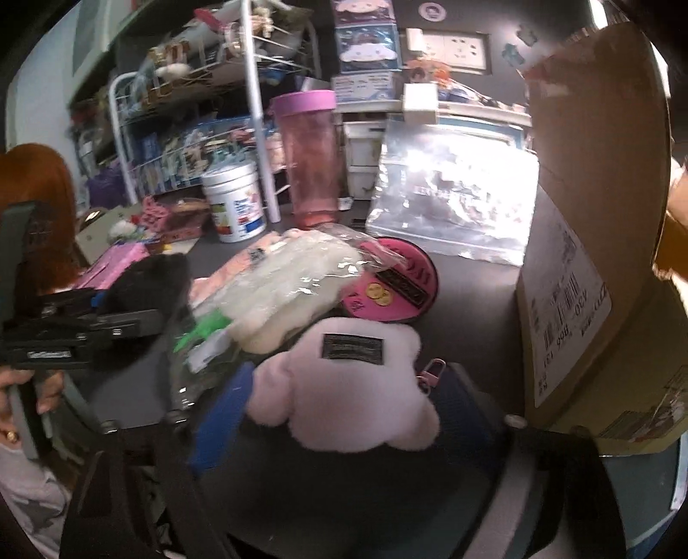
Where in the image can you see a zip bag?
(452,206)

